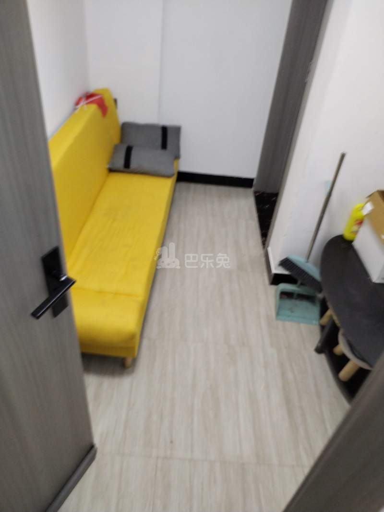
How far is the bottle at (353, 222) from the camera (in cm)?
208.7
